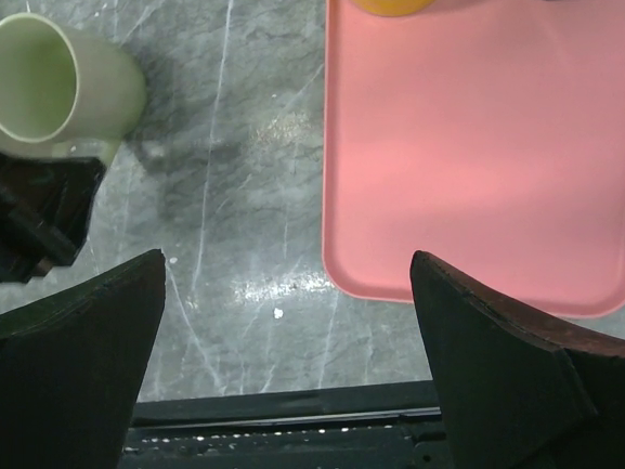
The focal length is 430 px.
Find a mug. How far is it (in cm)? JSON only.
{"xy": [62, 89], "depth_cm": 36.5}
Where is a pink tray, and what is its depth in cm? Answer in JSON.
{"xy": [483, 113], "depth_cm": 30.5}
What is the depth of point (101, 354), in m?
0.102
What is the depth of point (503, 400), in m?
0.081
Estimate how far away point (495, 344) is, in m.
0.084
